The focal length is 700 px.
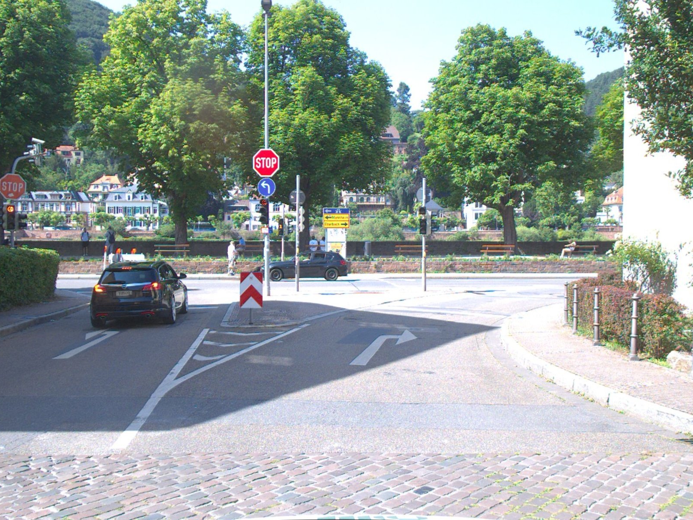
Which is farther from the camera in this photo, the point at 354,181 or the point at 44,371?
the point at 354,181

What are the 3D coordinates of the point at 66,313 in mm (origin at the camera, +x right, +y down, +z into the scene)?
(-7783, 1414, 19352)

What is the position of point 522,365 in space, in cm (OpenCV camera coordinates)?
(268, 152, 1070)

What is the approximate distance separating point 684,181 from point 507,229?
122 feet

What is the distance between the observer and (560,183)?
48612mm

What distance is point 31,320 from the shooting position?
16447 millimetres

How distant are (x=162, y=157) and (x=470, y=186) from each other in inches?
768

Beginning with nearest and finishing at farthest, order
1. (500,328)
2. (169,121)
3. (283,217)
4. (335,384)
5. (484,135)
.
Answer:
(335,384) < (500,328) < (283,217) < (169,121) < (484,135)

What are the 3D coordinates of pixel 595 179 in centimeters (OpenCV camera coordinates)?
(1627, -500, 4594)

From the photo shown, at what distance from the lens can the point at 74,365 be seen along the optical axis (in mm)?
10121

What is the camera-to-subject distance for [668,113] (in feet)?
36.2

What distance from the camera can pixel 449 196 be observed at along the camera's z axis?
52797 millimetres

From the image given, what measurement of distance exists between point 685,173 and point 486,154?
36.4 meters

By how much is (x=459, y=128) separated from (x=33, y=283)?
31443 mm

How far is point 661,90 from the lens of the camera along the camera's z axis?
36.9 ft

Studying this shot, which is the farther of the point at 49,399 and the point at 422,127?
the point at 422,127

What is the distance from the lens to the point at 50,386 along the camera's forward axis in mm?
8579

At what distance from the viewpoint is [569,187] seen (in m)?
45.7

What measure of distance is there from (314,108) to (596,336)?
30715mm

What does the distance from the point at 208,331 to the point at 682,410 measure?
32.2 feet

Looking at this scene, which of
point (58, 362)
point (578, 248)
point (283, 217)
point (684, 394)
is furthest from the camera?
point (578, 248)

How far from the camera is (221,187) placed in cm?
4126

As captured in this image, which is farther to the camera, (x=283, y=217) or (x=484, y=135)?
(x=484, y=135)
